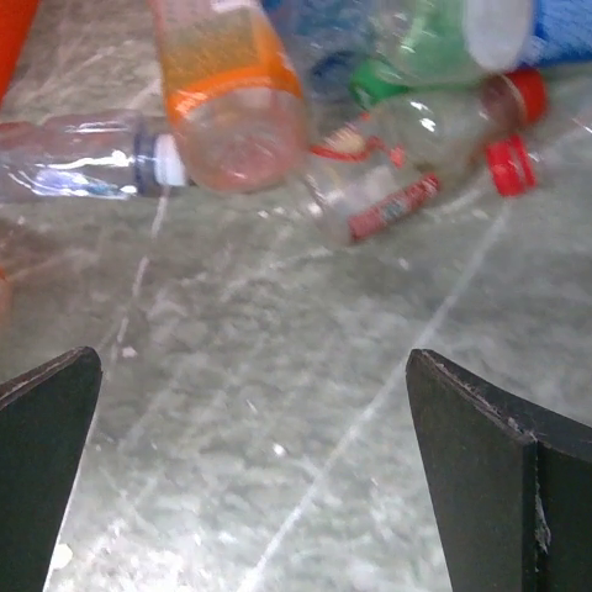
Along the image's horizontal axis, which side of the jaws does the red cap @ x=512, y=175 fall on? right
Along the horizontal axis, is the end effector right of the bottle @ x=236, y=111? yes
